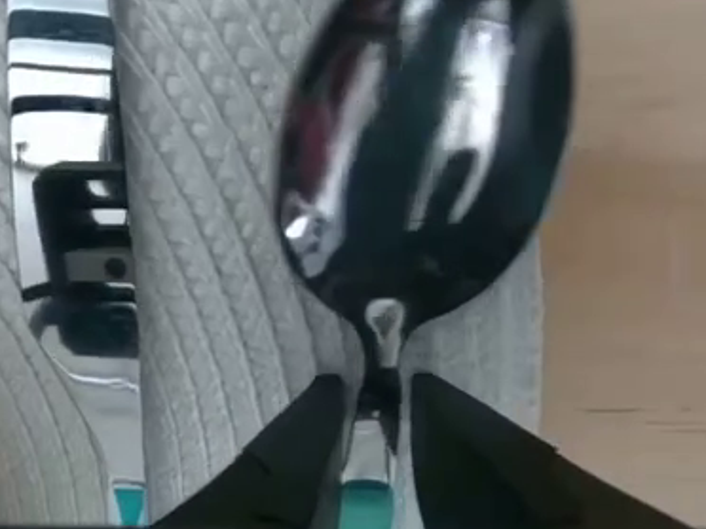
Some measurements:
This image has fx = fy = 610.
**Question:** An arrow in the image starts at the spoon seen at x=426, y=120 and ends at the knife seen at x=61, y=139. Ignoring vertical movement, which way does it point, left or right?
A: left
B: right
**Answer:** A

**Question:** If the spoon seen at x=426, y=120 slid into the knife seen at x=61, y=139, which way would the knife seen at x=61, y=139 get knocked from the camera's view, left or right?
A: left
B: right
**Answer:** A

